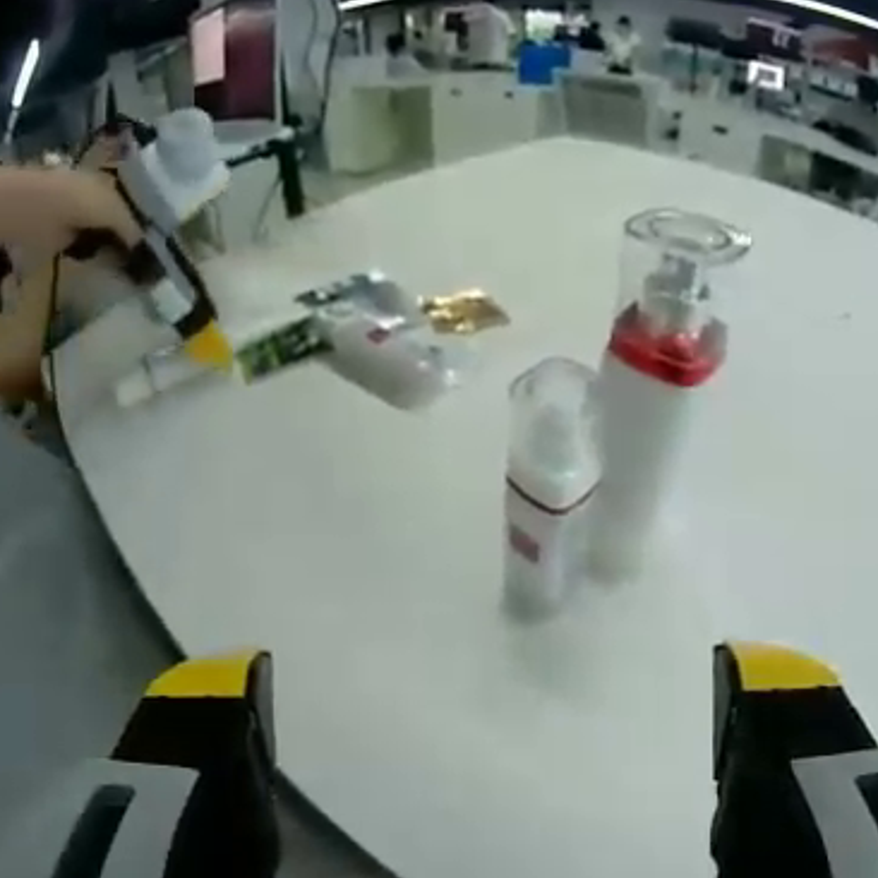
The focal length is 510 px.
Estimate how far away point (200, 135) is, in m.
0.264
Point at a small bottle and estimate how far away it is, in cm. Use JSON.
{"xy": [552, 454], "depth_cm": 16.6}
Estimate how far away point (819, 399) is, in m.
0.346
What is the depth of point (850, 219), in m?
0.754
